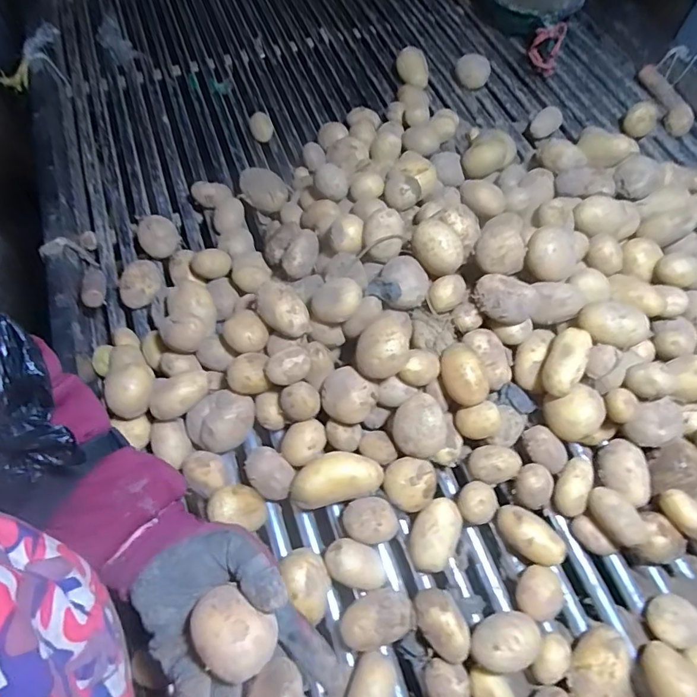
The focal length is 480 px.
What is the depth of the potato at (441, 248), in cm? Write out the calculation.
Opposite edges: (437, 219), (437, 277)
True span ≈ 6.1 cm
Span in the image = 277 - 219 = 58 px
Depth = focal length × true span / span in the image = 480 × 6.1 / 58 = 50.5 cm
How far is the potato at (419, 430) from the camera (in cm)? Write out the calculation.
Opposite edges: (420, 392), (420, 459)
True span ≈ 6.7 cm
Span in the image = 459 - 392 = 67 px
Depth = focal length × true span / span in the image = 480 × 6.7 / 67 = 48.0 cm
